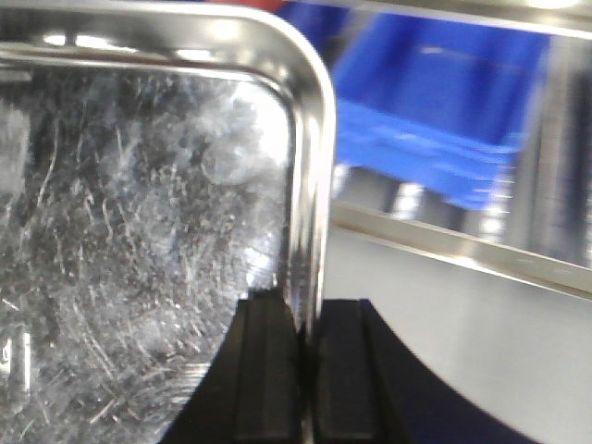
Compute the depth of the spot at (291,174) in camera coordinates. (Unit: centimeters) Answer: 12.6 cm.
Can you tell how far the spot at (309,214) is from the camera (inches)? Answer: 5.0 in.
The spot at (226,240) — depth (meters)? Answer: 0.129 m.
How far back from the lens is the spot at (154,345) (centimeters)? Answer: 13.0 cm.
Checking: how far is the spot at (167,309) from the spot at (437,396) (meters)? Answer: 0.082 m.
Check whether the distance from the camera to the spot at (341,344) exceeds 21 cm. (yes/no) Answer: No.
